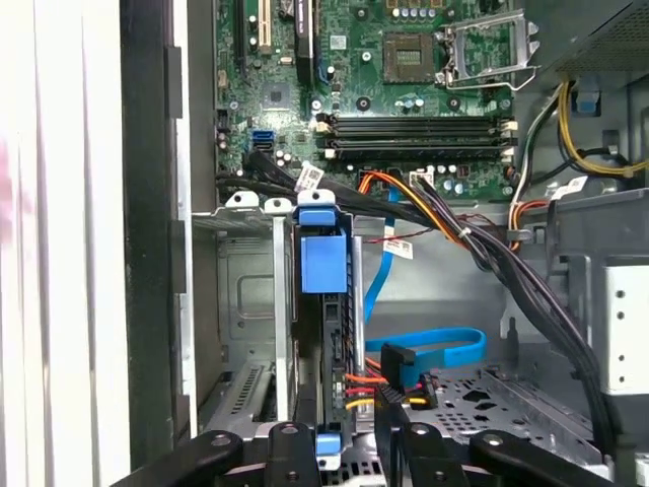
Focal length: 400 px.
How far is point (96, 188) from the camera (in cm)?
34.2
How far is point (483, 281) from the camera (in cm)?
35.0
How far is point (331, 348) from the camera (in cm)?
19.3
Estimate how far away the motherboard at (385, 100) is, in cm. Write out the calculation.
Physical size ~ 24.5 cm
Endpoints: (216, 100), (512, 100)
Size in the image = 512 - 216 = 296 px
Distance from the camera = focal length * physical size / size in the image = 400 * 24.5 / 296 = 33.1 cm
